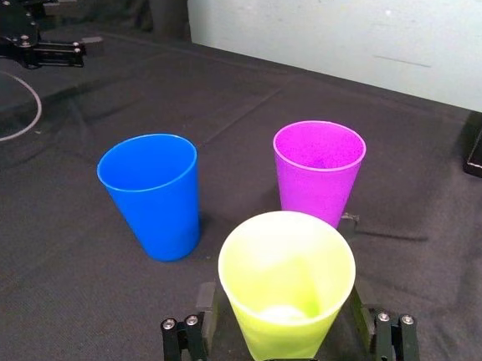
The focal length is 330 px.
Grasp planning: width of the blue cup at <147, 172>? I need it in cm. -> ~5.5cm
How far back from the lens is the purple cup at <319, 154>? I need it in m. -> ~0.266m
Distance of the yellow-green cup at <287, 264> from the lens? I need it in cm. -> ~18.3cm
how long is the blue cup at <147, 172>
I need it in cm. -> ~9.1cm
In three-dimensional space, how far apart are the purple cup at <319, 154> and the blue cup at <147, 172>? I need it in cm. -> ~13.5cm
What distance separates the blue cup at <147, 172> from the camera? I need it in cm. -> ~25.1cm
